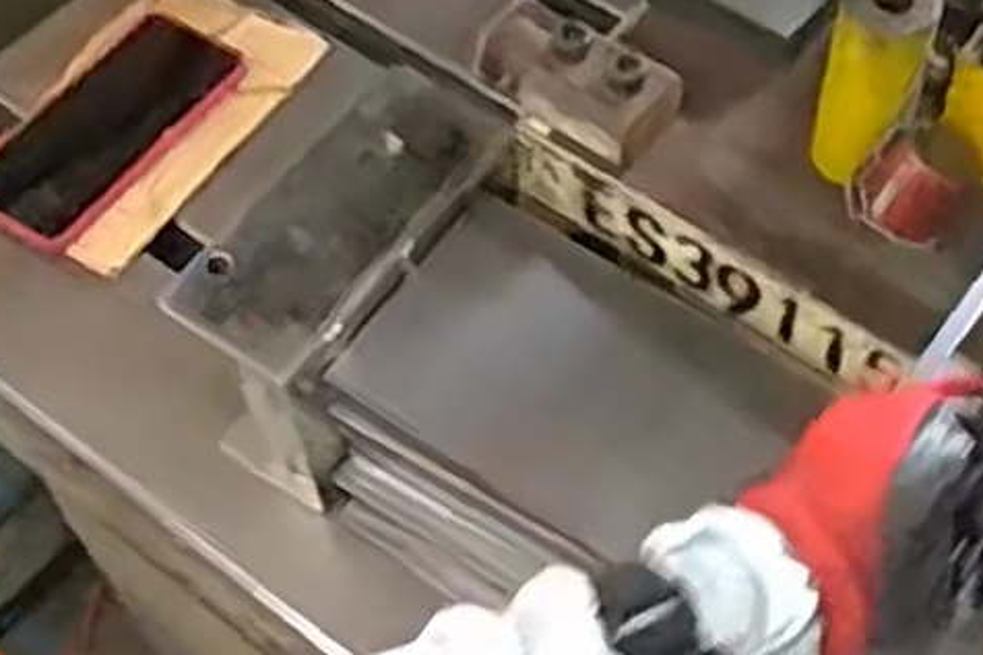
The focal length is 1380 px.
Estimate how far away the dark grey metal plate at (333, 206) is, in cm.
60.8
